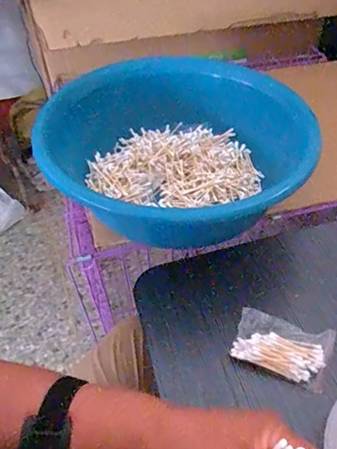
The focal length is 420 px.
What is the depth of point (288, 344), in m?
0.501
